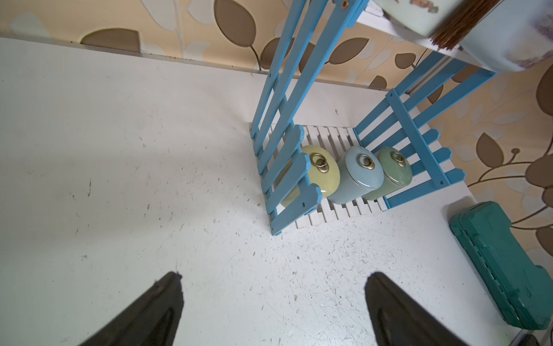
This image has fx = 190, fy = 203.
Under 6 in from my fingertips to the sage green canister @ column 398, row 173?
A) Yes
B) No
B) No
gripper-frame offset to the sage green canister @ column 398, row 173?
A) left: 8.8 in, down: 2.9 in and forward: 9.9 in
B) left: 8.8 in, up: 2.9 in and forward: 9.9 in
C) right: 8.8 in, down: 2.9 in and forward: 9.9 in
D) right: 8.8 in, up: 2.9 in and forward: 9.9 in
C) right: 8.8 in, down: 2.9 in and forward: 9.9 in
